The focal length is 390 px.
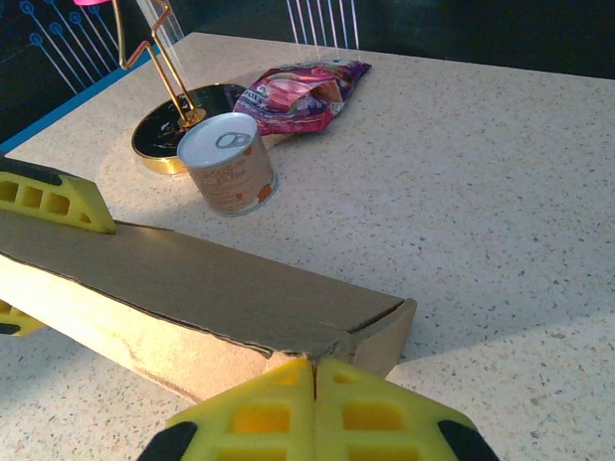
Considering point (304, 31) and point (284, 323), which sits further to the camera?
point (304, 31)

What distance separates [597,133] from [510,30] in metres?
0.146

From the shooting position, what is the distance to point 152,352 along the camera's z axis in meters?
0.119

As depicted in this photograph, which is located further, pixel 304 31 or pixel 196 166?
pixel 304 31

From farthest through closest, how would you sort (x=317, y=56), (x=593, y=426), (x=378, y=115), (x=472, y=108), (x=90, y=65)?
(x=90, y=65), (x=317, y=56), (x=378, y=115), (x=472, y=108), (x=593, y=426)

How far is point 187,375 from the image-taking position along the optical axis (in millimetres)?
114

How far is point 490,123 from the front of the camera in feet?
1.203

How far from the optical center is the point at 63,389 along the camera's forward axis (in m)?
0.286

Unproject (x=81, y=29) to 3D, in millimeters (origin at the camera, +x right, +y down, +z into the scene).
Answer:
(-383, -341, 658)

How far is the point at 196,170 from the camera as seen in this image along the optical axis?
1.081 feet

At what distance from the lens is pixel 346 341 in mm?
120

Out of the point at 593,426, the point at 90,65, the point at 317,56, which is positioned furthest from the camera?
the point at 90,65

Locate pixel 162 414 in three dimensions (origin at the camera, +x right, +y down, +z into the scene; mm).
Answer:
(-96, 123, 256)

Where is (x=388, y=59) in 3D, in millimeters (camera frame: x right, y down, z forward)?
(102, -216, 490)

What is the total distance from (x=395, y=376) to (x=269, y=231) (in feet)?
0.537

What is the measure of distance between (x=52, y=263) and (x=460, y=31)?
17.75 inches

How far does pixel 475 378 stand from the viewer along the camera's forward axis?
22.5 cm

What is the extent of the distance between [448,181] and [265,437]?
310 millimetres

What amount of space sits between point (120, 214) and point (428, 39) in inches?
15.77

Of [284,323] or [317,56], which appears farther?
[317,56]

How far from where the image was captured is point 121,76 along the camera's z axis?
0.697 metres

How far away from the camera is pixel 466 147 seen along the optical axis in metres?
0.353

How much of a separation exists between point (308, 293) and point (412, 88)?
0.330 metres
